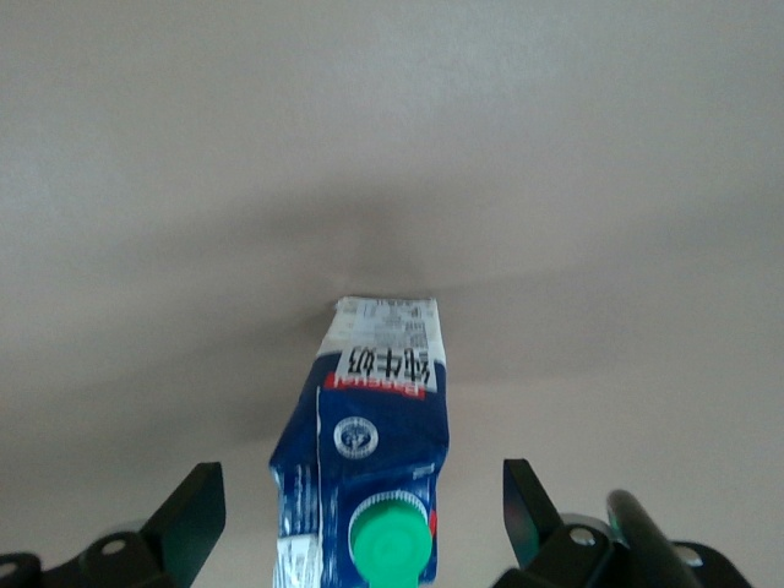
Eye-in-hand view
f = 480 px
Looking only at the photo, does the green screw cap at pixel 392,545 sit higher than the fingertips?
no
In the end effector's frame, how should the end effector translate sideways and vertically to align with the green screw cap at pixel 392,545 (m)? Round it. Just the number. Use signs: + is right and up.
0.01, -0.04
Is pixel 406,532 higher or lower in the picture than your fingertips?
lower
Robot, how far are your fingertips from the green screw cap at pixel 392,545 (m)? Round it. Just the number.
0.04
